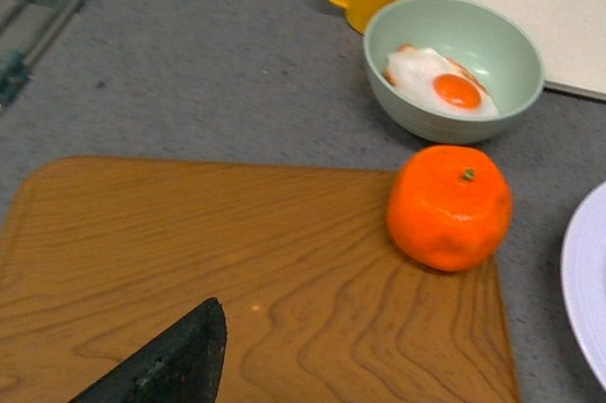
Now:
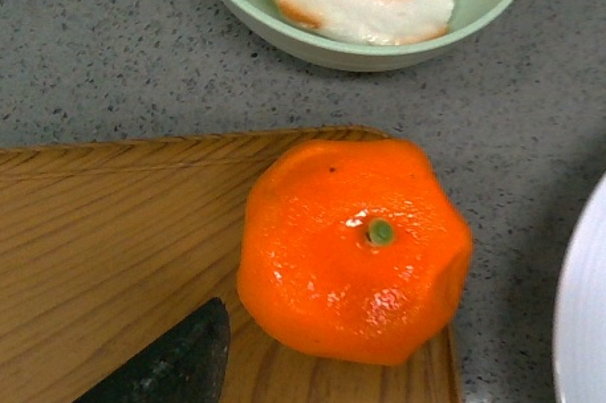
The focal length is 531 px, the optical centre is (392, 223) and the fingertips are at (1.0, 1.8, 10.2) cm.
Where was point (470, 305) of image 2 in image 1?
[510, 276]
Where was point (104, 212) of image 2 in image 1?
[308, 195]
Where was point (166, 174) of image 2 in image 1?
[342, 181]
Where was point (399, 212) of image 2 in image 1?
[478, 170]
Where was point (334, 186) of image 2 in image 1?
[446, 158]
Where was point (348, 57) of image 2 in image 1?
[444, 122]
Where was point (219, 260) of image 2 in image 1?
[367, 224]
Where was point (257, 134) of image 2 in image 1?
[388, 171]
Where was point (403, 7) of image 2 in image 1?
[472, 112]
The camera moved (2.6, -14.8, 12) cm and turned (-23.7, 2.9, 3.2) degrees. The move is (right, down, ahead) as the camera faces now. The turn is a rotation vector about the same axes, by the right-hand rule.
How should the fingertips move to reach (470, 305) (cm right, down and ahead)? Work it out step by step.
In image 1: (510, 276)
Lens distortion: small
Without the rotation = (510, 276) rotated by (23.7, -2.9, -3.2) degrees = (483, 45)
Shift in y = 45 - 305 = -260 px
Pixels from centre = 45 - 223 = -178 px
Depth = (focal length * move down - pixels from centre * move ahead) / shift = (531 * (-14.8) - (-178) * 12) / (-260) = (-7858.8 - (-2136)) / (-260) = -5722.8 / (-260) = 22.0 cm
Right of the camera = (x - centre x) * depth / focal length = (470 - 392) * 22.0 / 531 = 3.2 cm
Down from the camera = (y - centre y) * depth / focal length = (305 - 223) * 22.0 / 531 = 3.4 cm
Offset = (right, down, depth) - fingertips = (3.2, 3.4, 22.0) - (1.0, 1.8, 10.2) = (2.2, 1.6, 11.8) cm
Between the fingers? no
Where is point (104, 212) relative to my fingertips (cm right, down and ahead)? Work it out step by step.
In image 1: (308, 195)
Lens distortion: small
Without the rotation = (308, 195) rotated by (23.7, -2.9, -3.2) degrees = (260, -39)
Shift in y = -39 - 212 = -251 px
Pixels from centre = -39 - 223 = -262 px
Depth = (focal length * move down - pixels from centre * move ahead) / shift = (531 * (-14.8) - (-262) * 12) / (-251) = (-7858.8 - (-3144)) / (-251) = -4714.8 / (-251) = 18.8 cm
Right of the camera = (x - centre x) * depth / focal length = (104 - 392) * 18.8 / 531 = -10.2 cm
Down from the camera = (y - centre y) * depth / focal length = (212 - 223) * 18.8 / 531 = -0.4 cm
Offset = (right, down, depth) - fingertips = (-10.2, -0.4, 18.8) - (1.0, 1.8, 10.2) = (-11.2, -2.2, 8.6) cm
Between the fingers? no
